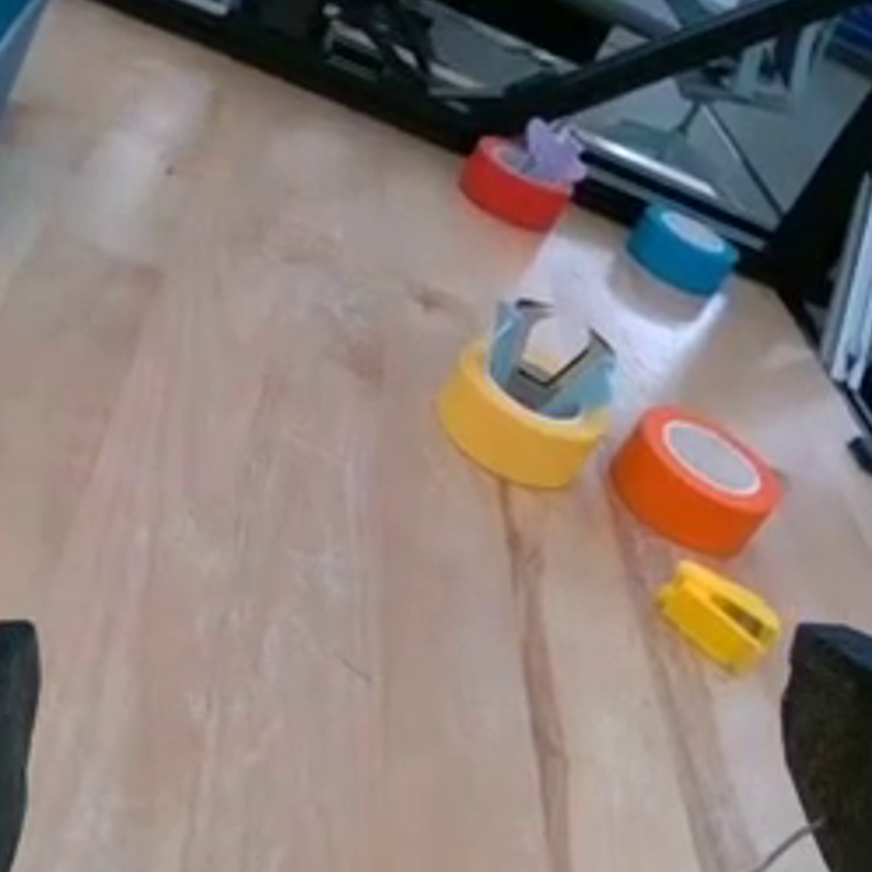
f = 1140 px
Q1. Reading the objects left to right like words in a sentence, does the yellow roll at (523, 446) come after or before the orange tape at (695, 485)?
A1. before

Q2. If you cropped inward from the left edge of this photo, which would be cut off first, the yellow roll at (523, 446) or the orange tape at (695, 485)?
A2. the yellow roll

